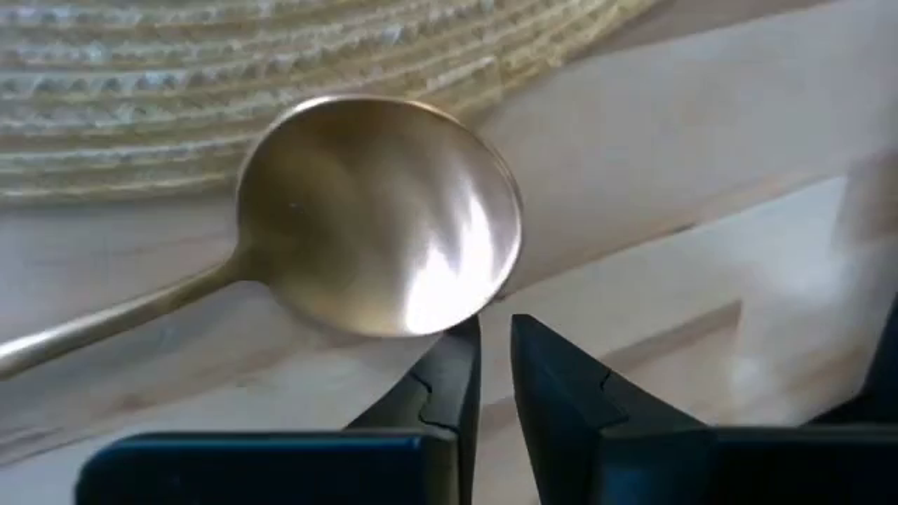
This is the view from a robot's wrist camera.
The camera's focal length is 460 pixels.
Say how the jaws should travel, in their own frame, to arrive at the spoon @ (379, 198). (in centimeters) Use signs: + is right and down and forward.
-2.7, -3.2, -0.1
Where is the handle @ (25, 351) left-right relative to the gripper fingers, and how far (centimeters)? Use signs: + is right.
-9.6
